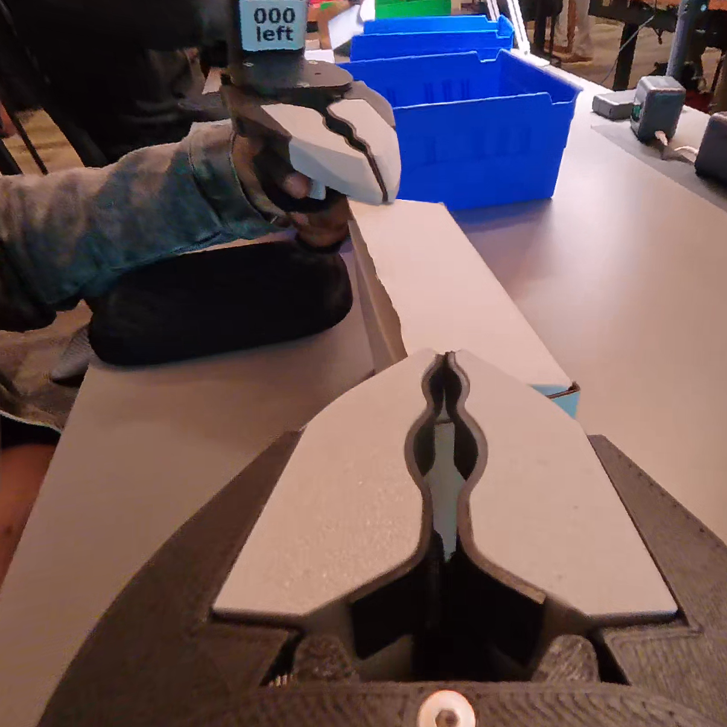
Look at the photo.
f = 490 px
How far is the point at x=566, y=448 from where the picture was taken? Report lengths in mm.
86mm from the camera.
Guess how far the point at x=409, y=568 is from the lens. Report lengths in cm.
7cm or so.
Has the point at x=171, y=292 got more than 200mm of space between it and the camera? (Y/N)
Y
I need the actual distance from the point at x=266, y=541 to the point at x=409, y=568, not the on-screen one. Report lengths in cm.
Approximately 2cm.
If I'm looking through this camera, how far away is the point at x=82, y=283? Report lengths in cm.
That's 43cm.
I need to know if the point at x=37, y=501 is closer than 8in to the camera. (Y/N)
N
